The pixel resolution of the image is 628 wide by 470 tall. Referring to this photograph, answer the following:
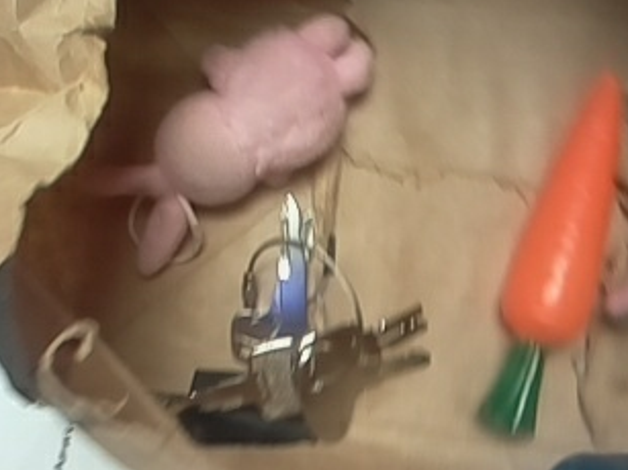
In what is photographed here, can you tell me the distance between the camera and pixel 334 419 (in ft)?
0.769

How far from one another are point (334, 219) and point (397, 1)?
85mm

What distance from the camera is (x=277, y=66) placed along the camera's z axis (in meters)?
0.214

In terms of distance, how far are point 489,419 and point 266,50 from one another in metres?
0.141

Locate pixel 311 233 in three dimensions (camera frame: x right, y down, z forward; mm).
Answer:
(-1, -1, 239)

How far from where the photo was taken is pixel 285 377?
23.0 centimetres

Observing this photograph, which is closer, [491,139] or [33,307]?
[33,307]

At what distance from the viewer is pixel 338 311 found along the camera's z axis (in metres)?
0.243

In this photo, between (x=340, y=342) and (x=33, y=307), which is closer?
(x=33, y=307)

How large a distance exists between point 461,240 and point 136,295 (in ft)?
0.391

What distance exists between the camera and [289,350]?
231 mm

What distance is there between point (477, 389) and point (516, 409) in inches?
0.79

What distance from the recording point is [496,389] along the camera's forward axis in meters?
0.230

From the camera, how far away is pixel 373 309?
0.244 metres

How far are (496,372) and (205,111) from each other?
0.448ft

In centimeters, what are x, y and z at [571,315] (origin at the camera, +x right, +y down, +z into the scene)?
(8.6, 2.7, 23.0)

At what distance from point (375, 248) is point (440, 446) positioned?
0.075 metres

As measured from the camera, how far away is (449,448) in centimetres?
23.9

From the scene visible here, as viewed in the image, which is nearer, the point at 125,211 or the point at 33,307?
the point at 33,307

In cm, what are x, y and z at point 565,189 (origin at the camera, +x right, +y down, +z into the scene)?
(8.7, -1.6, 23.9)

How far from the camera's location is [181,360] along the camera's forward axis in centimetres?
23.6
